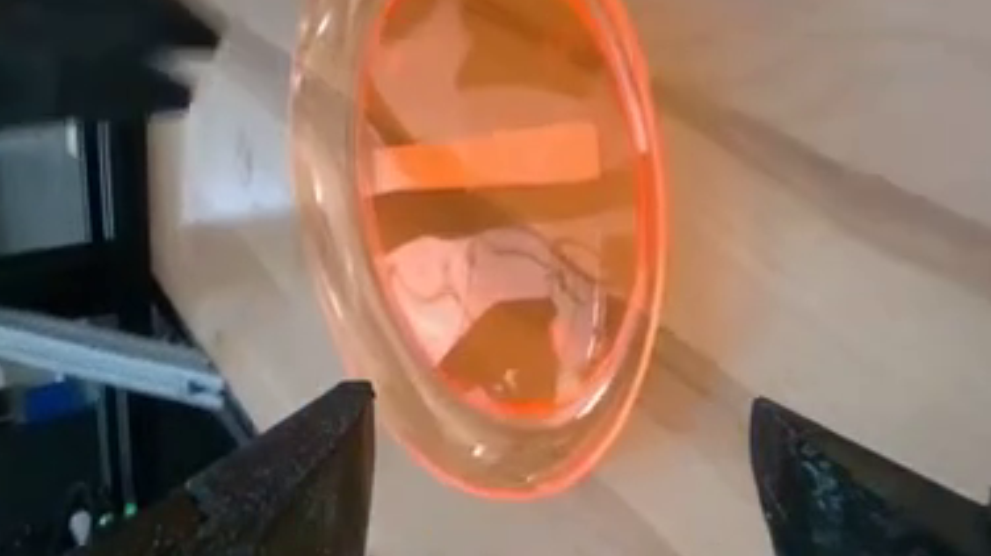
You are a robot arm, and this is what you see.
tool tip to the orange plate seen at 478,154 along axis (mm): 116
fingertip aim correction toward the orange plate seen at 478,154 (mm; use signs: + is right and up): (-8, +7)
